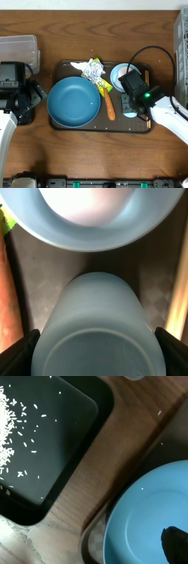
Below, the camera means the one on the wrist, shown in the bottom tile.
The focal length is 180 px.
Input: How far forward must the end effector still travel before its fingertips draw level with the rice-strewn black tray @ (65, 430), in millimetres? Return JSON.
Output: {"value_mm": 161}
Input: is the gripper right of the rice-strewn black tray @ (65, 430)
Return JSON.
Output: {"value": true}
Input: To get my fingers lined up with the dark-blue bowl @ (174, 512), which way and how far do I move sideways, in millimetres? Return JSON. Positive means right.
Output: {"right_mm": 140}
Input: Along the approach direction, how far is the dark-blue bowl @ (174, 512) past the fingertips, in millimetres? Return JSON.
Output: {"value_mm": 133}
